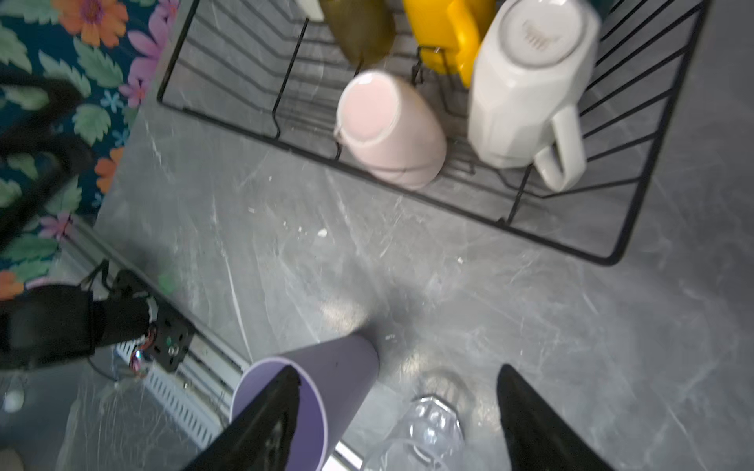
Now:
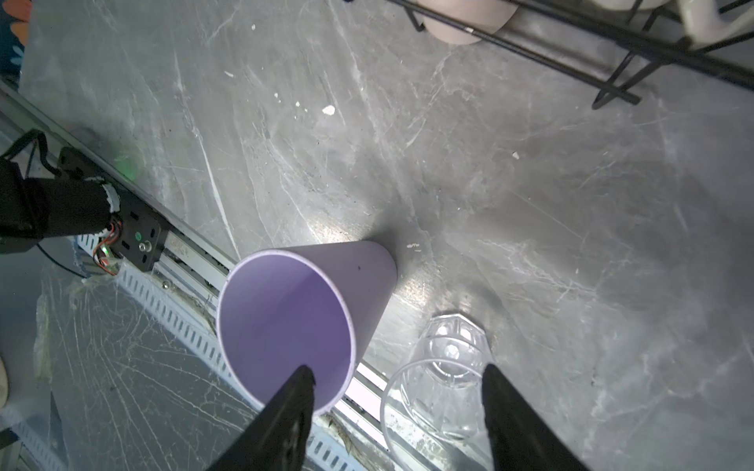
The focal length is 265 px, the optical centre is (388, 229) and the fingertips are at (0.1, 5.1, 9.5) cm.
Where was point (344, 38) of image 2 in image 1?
[333, 183]
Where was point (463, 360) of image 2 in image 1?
[440, 445]
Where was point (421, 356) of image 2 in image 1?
[399, 436]
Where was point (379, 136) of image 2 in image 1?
[359, 250]
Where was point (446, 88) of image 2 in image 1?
[405, 214]
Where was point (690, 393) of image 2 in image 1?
[640, 464]
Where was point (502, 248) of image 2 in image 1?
[460, 335]
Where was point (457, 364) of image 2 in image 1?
[435, 449]
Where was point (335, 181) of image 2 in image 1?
[328, 286]
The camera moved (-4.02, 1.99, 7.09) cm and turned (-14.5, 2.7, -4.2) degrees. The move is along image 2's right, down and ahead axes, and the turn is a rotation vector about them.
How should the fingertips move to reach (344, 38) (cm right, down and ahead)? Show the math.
In image 1: (333, 183)
Lens distortion: small, but non-square pixels can throw off triangulation
Depth by eye ≈ 24.6 cm
Right of the camera ≈ -4.2 cm
Down from the camera ≈ -16.6 cm
From the fingertips = (right, down, depth) - fingertips = (-4.2, -16.6, 24.6) - (0.1, 5.1, 9.5) = (-4.3, -21.7, 15.1) cm
Would closing now pinch that exact spot? no
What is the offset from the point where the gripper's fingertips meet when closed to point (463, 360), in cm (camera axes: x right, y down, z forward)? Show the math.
In image 1: (440, 445)
Lens distortion: small
Without the rotation = (440, 445) rotated by (14.5, -2.7, 4.2) degrees = (409, 352)
Parallax in x = 409 - 463 = -54 px
Pixels from centre = 409 - 388 = 21 px
Depth = (focal length * move right - pixels from centre * move ahead) / parallax = (265 * (-4.02) - 21 * 7.09) / (-54) = (-1065.3 - 148.89) / (-54) = -1214.19 / (-54) = 22.5 cm
Right of the camera ≈ 6.4 cm
Down from the camera ≈ 10.5 cm
From the fingertips = (right, down, depth) - fingertips = (6.4, 10.5, 22.5) - (0.1, 5.1, 9.5) = (6.3, 5.4, 13.0) cm
Would closing now pinch that exact spot? no
